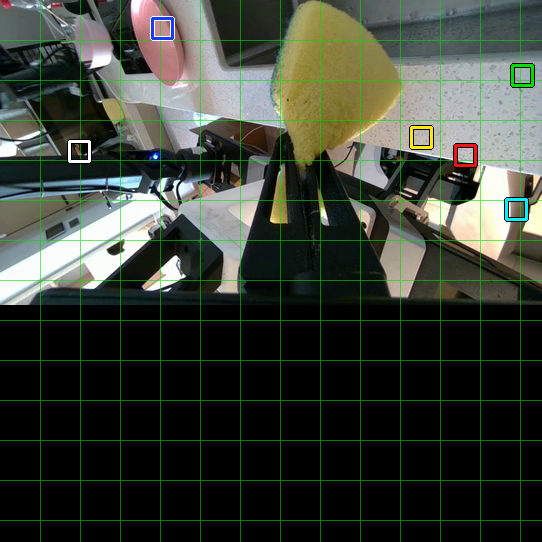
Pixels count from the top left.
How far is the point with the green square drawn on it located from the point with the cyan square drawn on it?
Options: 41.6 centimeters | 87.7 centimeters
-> 87.7 centimeters
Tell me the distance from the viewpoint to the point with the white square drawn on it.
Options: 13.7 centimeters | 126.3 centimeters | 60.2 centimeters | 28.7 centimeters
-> 126.3 centimeters
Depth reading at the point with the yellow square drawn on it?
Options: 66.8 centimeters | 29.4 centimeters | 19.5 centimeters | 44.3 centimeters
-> 29.4 centimeters
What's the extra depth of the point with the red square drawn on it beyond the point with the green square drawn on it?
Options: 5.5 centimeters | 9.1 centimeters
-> 5.5 centimeters
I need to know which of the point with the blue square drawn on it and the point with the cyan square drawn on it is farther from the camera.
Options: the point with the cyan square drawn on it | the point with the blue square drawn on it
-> the point with the cyan square drawn on it
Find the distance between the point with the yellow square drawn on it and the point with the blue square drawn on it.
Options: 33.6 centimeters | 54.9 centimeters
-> 54.9 centimeters
